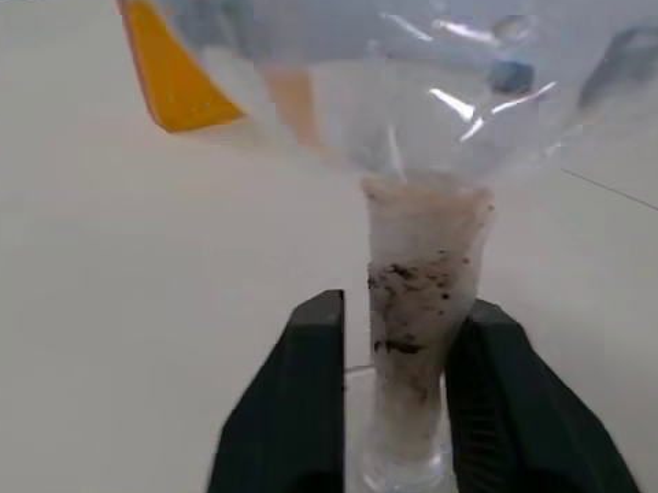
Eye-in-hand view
- Does the point at (416, 178) appear closer to the camera than the point at (165, 107) in this picture?
- yep
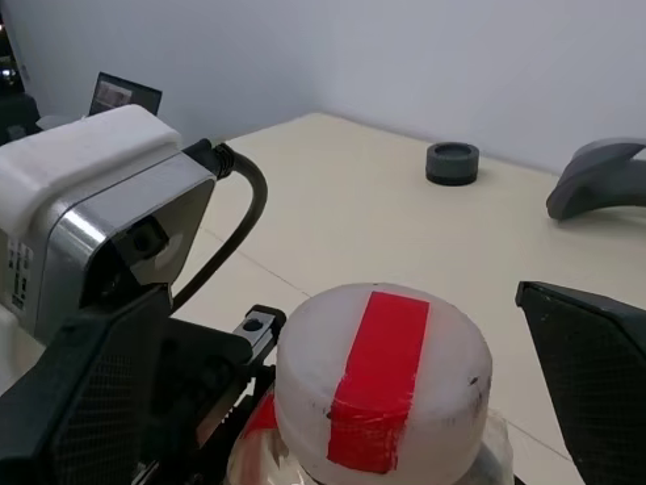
- Does the point at (430, 300) appear closer to the camera than the point at (465, 154) in this picture?
- yep
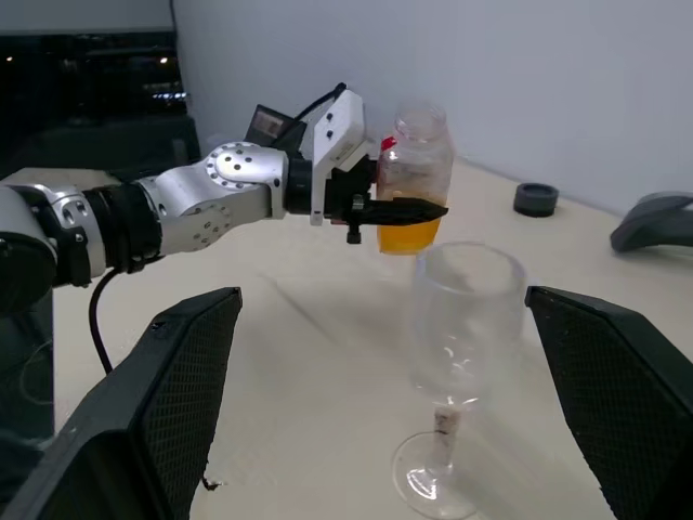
- Does the drink @ (410, 233) appear closer to the camera than the point at (363, 465) in this picture?
- nope
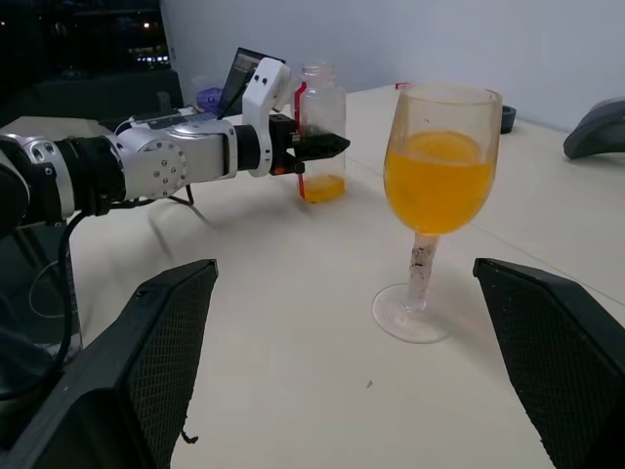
- Does the point at (276, 150) appear closer to the camera than the point at (474, 179) in this picture?
- nope
